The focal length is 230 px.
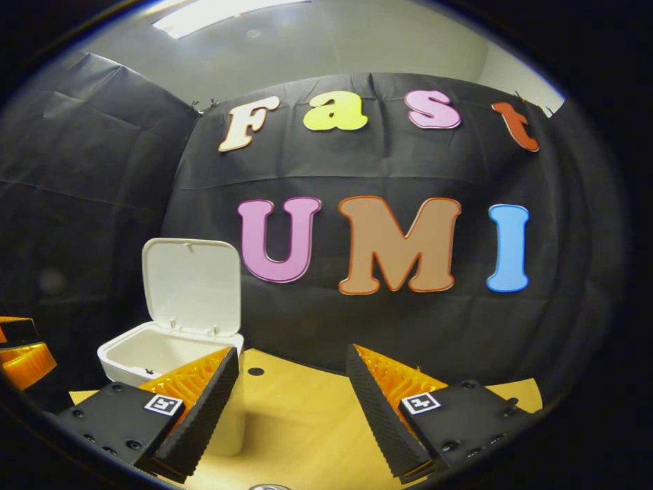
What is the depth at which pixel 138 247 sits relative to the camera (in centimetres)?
73.7

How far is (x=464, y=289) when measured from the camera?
561 mm

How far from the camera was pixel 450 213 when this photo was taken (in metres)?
0.586

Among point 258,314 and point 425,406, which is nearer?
point 425,406

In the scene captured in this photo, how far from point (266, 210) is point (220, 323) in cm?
50.6

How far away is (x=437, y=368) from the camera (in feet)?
1.822

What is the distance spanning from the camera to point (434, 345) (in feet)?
1.876

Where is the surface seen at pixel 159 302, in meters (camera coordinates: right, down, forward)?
(-0.282, 0.106, 0.300)

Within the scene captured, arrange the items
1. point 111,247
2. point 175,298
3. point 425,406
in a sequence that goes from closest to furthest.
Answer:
point 425,406 < point 175,298 < point 111,247

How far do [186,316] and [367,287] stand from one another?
49.4 cm

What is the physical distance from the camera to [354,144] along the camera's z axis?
696 mm

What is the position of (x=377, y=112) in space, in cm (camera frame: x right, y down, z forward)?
(20.9, -54.3, 68.7)

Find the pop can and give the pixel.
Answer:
(270, 489)

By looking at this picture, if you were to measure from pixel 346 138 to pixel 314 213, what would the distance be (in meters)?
0.324

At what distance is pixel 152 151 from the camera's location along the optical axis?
2.345 feet

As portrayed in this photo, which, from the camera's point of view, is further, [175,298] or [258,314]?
[258,314]

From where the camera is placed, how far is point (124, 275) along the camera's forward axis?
665 millimetres

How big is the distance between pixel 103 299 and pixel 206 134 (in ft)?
3.342
